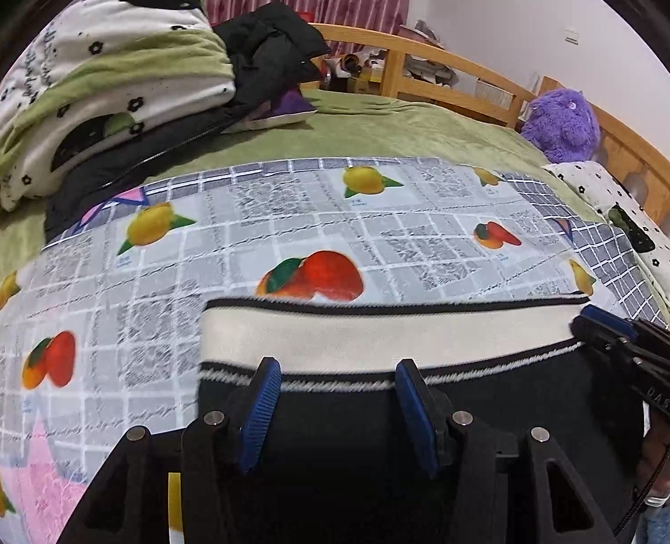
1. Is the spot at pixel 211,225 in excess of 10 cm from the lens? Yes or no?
Yes.
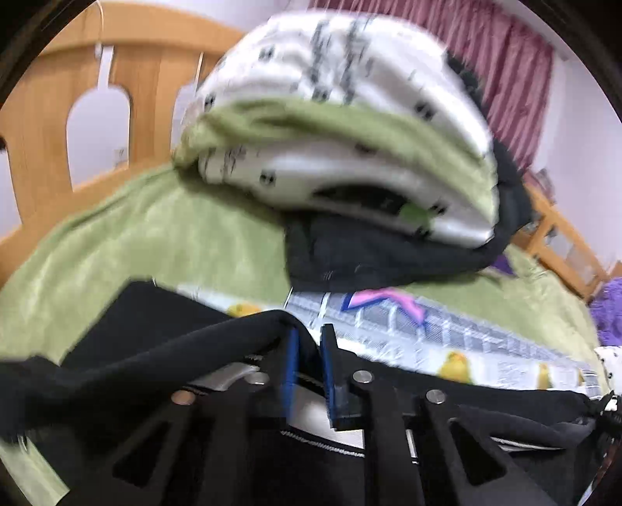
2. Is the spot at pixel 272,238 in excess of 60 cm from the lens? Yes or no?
No.
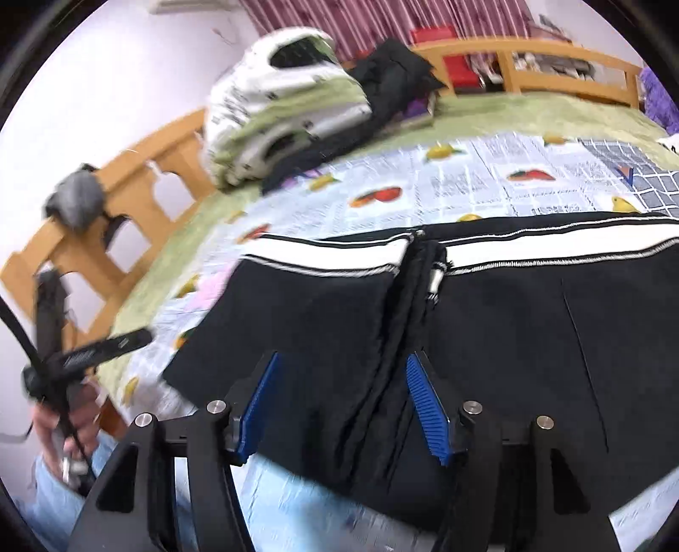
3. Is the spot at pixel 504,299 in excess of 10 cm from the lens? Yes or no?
Yes.
